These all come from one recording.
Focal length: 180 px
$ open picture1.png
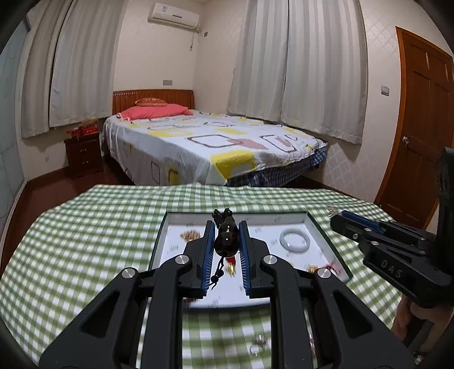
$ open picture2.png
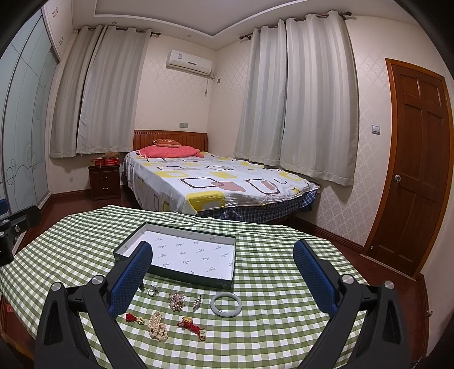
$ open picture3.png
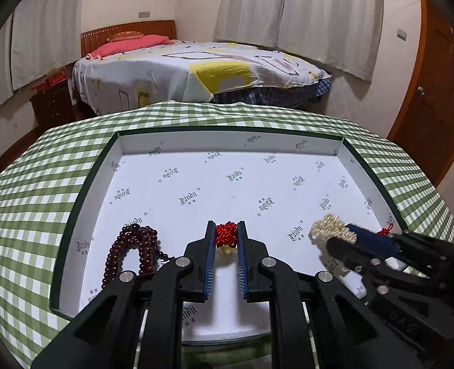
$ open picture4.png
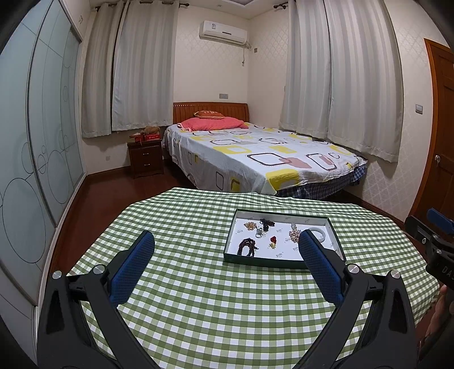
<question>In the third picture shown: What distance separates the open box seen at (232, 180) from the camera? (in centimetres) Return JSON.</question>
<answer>{"estimate_cm": 19}</answer>
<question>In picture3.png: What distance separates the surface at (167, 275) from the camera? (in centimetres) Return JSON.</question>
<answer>{"estimate_cm": 7}</answer>
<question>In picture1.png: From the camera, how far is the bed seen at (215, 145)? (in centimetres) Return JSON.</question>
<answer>{"estimate_cm": 72}</answer>
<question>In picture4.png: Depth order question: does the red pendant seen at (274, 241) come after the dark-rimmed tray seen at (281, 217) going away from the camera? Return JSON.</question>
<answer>{"estimate": false}</answer>
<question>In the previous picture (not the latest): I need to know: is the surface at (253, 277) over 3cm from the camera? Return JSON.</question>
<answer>{"estimate": true}</answer>
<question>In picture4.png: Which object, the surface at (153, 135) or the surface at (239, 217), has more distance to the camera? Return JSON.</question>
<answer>{"estimate": "surface at (153, 135)"}</answer>
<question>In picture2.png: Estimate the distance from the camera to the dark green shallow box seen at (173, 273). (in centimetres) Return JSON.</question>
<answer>{"estimate_cm": 37}</answer>
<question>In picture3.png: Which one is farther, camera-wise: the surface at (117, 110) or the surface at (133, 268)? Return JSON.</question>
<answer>{"estimate": "surface at (117, 110)"}</answer>
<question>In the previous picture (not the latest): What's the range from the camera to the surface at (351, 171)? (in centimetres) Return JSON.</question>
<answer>{"estimate_cm": 22}</answer>
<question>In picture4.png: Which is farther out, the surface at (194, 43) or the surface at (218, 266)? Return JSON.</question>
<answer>{"estimate": "surface at (194, 43)"}</answer>
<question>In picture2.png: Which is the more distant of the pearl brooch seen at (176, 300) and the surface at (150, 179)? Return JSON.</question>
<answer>{"estimate": "surface at (150, 179)"}</answer>
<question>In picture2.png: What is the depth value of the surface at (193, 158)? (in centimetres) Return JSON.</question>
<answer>{"estimate_cm": 232}</answer>
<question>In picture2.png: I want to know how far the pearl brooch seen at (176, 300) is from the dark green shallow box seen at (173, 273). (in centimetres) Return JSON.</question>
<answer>{"estimate_cm": 8}</answer>
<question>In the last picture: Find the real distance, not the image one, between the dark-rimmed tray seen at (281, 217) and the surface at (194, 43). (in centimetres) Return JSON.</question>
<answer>{"estimate_cm": 283}</answer>
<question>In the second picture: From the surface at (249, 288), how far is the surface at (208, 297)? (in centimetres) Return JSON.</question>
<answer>{"estimate_cm": 10}</answer>
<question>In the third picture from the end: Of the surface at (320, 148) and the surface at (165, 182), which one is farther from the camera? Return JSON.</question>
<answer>{"estimate": "surface at (320, 148)"}</answer>
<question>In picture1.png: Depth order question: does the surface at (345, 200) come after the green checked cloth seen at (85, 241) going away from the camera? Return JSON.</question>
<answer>{"estimate": true}</answer>
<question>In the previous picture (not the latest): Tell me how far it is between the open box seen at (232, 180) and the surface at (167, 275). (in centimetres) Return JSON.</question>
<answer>{"estimate_cm": 14}</answer>
